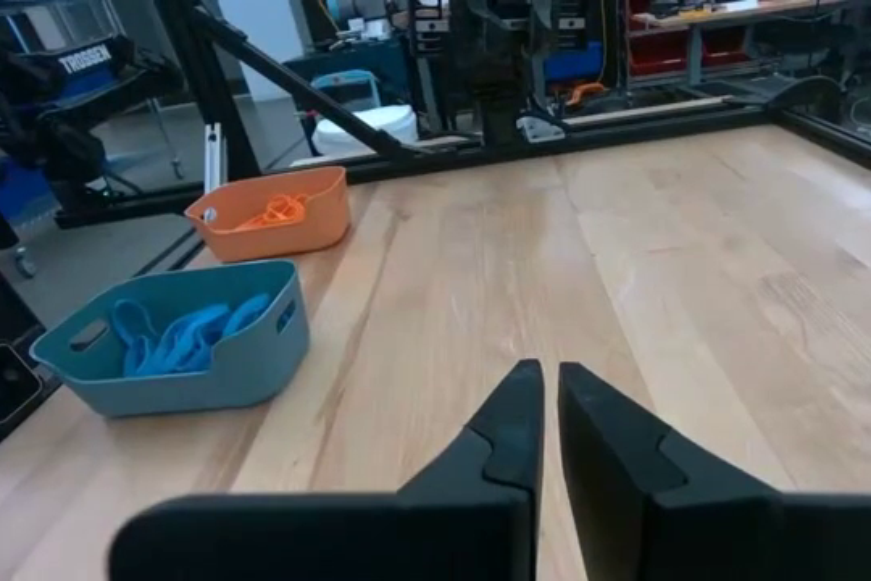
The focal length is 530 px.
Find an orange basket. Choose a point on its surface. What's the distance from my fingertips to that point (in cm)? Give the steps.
Where the fingertips would meet: at (551, 383), depth ≈ 10.9 cm
Orange basket: at (283, 231), depth ≈ 51.9 cm
Ahead = object depth − fingertip depth = 51.9 − 10.9 = 41.0 cm
Right of the fingertips ≈ -22.8 cm
Down from the fingertips ≈ -8.0 cm
Distance = √(ahead² + right² + down²) = √(41.0² + (-22.8)² + (-8.0)²) = 47.6 cm
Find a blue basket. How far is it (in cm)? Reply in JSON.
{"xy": [194, 375], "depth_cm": 31.1}
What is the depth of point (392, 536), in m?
0.035
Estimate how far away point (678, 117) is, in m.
0.721
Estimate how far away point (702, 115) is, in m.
0.713
